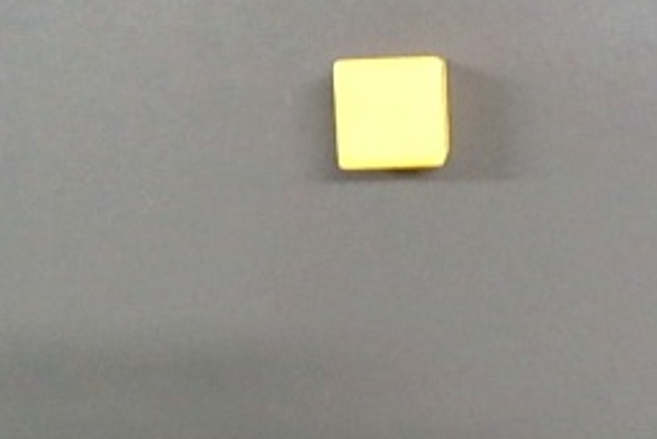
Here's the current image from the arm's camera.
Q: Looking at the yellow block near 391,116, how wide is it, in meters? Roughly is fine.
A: 0.05 meters
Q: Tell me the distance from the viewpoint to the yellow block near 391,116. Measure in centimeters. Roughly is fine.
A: 47 centimeters
